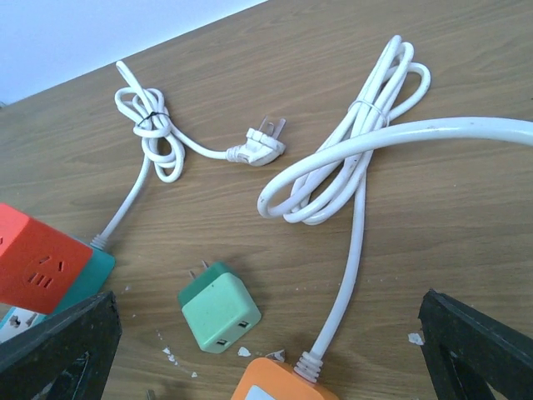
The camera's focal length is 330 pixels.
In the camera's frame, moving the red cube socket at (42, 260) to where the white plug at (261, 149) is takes 0.164m to the right, 0.086m up and 0.028m forward.
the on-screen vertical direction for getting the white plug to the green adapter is down
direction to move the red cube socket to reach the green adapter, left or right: right
